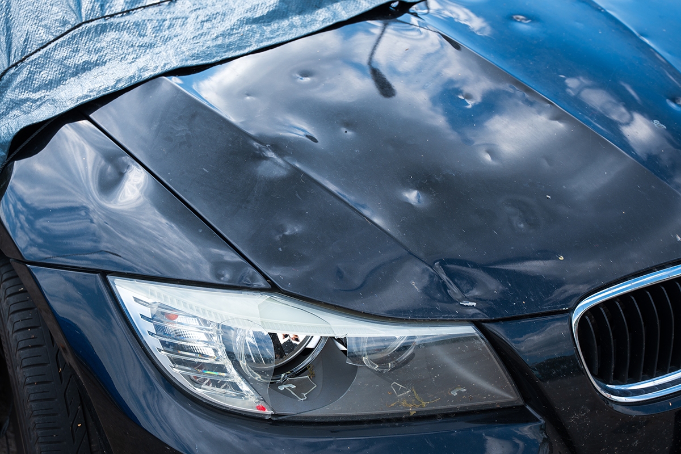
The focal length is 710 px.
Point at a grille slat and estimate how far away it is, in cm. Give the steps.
Position in the image: (664, 328)
Opposite edges: (660, 285), (666, 374)
Span in the image = √((666 - 660)² + (374 - 285)²) = 89 px
Physical span ≈ 10.5 cm
Depth = focal length × physical span / span in the image = 710 × 10.5 / 89 = 83.8 cm
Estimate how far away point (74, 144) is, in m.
0.930
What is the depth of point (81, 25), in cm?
109.0
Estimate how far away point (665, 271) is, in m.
0.827
